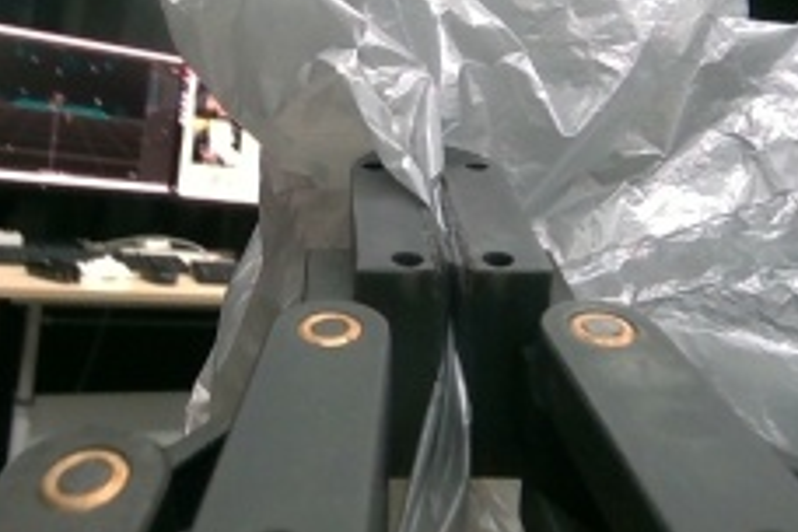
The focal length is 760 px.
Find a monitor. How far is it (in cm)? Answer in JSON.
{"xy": [47, 106], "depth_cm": 172.2}
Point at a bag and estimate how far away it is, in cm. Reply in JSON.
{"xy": [579, 64], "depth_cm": 15.1}
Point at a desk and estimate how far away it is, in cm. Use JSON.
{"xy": [64, 288], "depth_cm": 140.3}
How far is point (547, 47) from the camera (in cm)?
15.2
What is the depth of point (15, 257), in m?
1.557
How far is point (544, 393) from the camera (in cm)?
7.4
